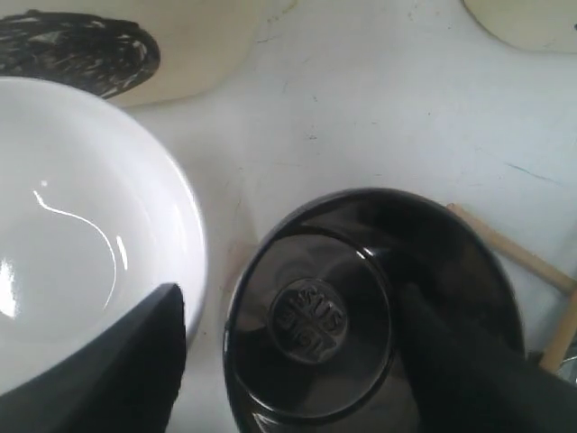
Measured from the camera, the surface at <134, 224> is 184 millimetres away.
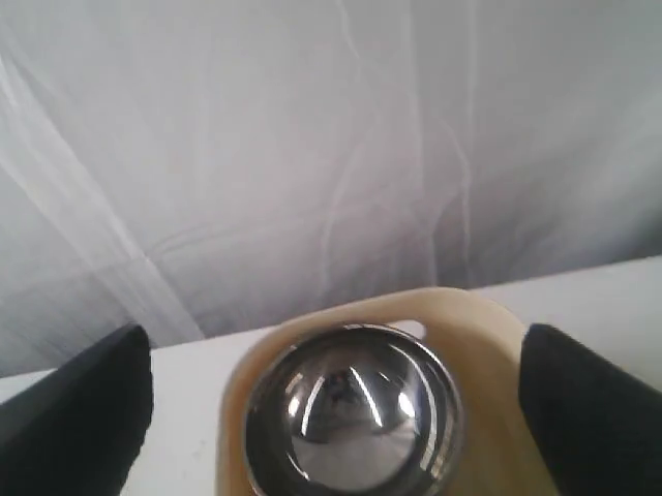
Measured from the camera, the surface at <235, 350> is 498 millimetres away.
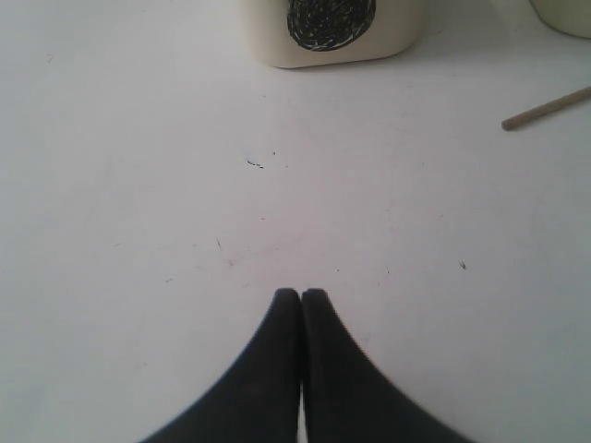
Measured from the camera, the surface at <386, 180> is 286 millimetres away.
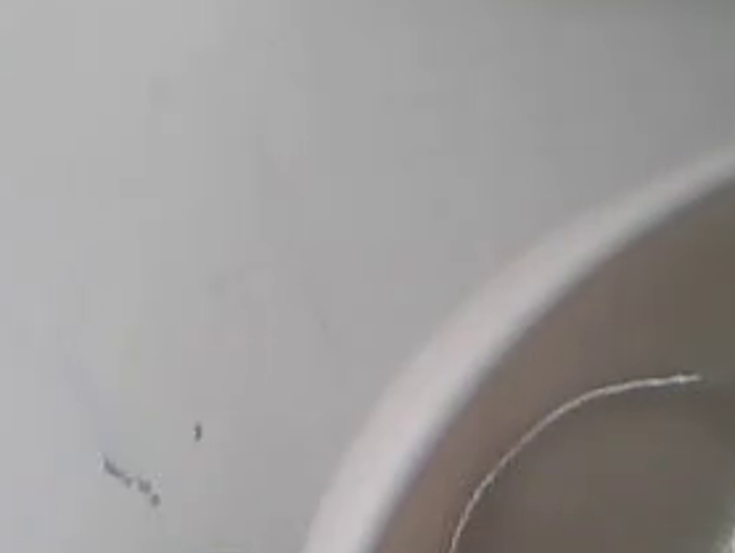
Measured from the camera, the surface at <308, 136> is 270 millimetres away.
